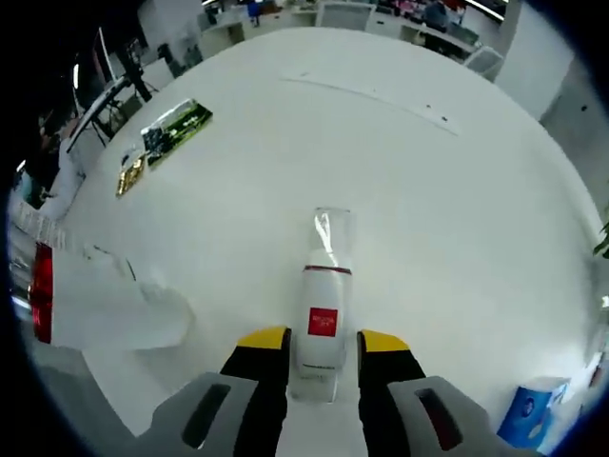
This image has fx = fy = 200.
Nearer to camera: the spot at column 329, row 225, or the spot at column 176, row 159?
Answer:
The nearer to the camera, of the spot at column 329, row 225 and the spot at column 176, row 159, is the spot at column 329, row 225.
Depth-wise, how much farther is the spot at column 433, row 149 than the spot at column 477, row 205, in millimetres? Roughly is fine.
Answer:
Relative to the spot at column 477, row 205, the spot at column 433, row 149 is further back by 26 mm.
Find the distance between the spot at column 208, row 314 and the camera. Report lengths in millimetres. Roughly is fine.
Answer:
Seen from the camera, the spot at column 208, row 314 lies at a depth of 131 mm.
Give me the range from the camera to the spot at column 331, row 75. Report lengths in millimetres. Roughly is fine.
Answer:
The camera is separated from the spot at column 331, row 75 by 251 mm.
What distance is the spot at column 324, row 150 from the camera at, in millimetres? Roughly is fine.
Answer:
From where the picture was taken, the spot at column 324, row 150 is about 183 mm away.
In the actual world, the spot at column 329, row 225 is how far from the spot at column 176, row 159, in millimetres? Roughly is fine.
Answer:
Going straight from the spot at column 329, row 225 to the spot at column 176, row 159 covers 218 mm.
